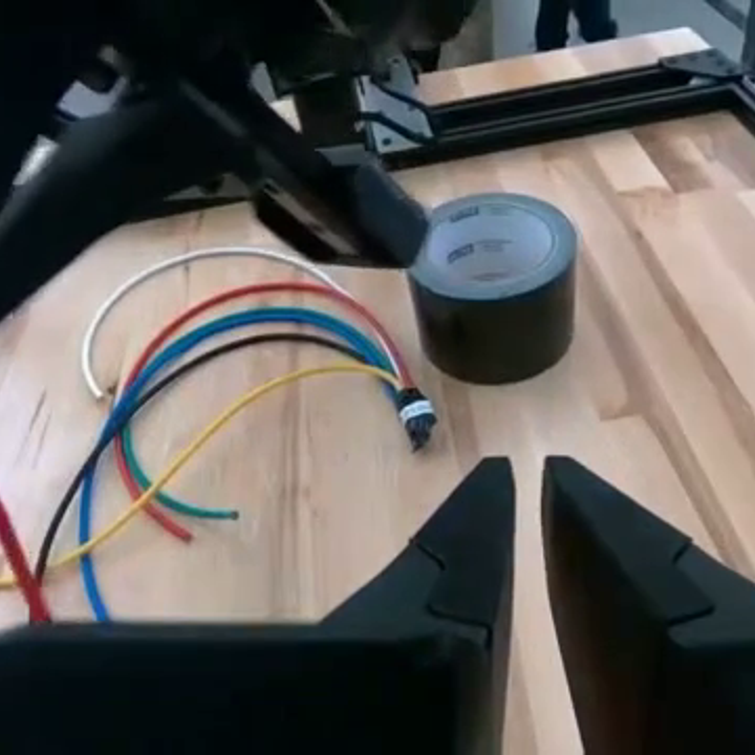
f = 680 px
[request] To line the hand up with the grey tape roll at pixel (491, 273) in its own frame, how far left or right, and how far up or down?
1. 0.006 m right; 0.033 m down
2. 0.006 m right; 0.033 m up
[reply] 1.
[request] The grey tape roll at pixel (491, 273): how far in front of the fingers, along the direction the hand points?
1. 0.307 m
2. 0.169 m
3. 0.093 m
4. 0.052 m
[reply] 1.
